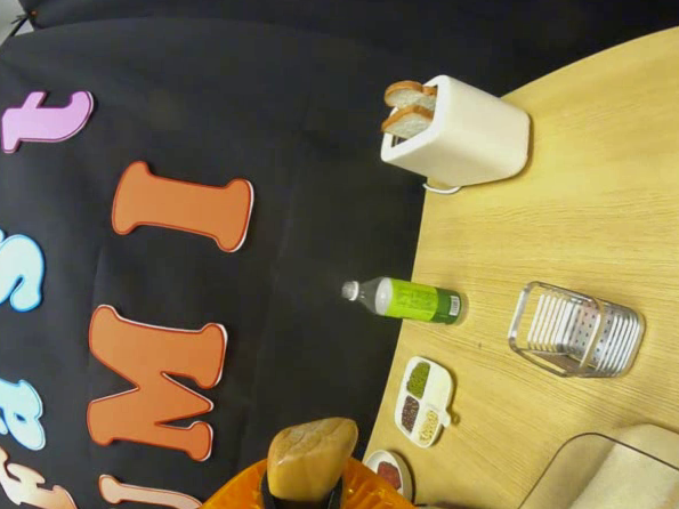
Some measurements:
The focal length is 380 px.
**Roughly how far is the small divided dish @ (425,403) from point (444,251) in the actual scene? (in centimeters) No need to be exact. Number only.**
33

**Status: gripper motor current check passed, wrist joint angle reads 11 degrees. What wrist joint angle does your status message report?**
My wrist joint angle is reported as 11 degrees.

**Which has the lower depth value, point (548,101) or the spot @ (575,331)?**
spot @ (575,331)

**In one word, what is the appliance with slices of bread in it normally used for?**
Toasting

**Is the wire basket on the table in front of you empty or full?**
It is empty.

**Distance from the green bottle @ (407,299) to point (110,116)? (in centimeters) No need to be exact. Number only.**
76

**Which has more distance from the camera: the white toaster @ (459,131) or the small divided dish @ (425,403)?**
small divided dish

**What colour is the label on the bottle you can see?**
The bottle's label is green.

